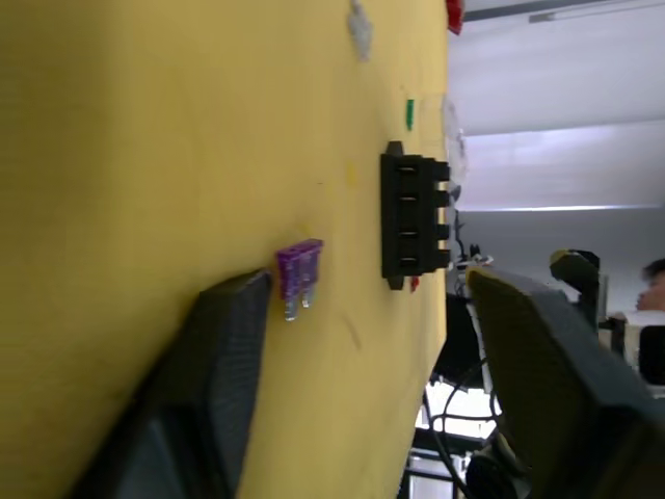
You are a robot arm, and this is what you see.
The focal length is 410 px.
1. Which is the far one, point x=559, y=331 or the greyish-purple fuse at x=298, y=272?
The greyish-purple fuse at x=298, y=272
2. Estimate how far from the lens point x=132, y=150 is.
Around 6.8 cm
3. Give me the range from the camera to point x=127, y=179.
Around 6.7 cm
4. Between point x=185, y=293 and point x=246, y=263, which is at greater depth?
Point x=246, y=263
5. how far away is point x=301, y=195 from the greyish-purple fuse at x=298, y=272
Around 3.1 cm
6. Does point x=358, y=75 sit beyond the 40 cm mark from the camera?
No
7. What distance is point x=301, y=195 from the camera at?
Around 12.9 cm
8. How much distance lies between point x=559, y=331 and point x=358, y=75, point to point?
Around 15.6 cm
